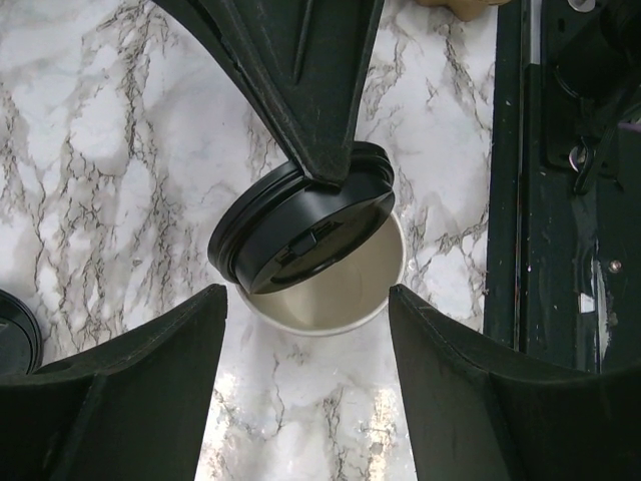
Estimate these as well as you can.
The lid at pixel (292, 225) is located 2.7 cm from the end effector's fingertips.
